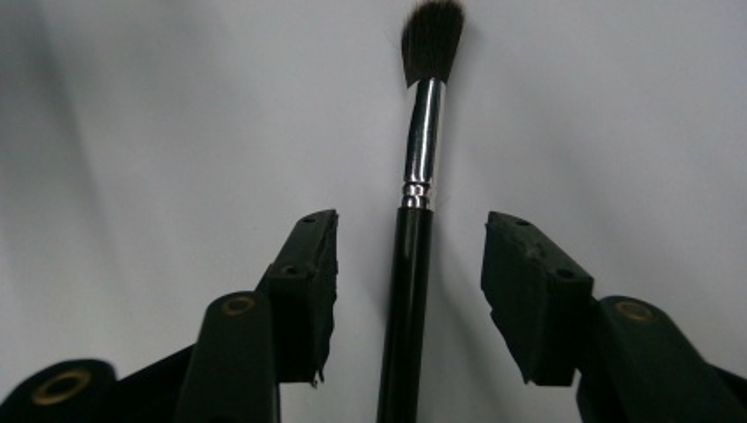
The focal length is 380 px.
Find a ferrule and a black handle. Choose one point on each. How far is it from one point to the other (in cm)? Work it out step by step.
Ferrule: at (421, 164), depth ≈ 13.1 cm
Black handle: at (402, 348), depth ≈ 10.3 cm
Offset across the image ≈ 5.4 cm
Depth offset = 13.1 - 10.3 = 2.8 cm
Distance = sqrt(offset across the image^2 + depth offset^2) = sqrt(5.4^2 + 2.8^2) = 6.1 cm
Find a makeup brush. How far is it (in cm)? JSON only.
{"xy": [432, 32], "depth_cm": 13.5}
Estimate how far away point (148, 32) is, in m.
0.17
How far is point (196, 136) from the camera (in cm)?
15.5
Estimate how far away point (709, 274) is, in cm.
12.0
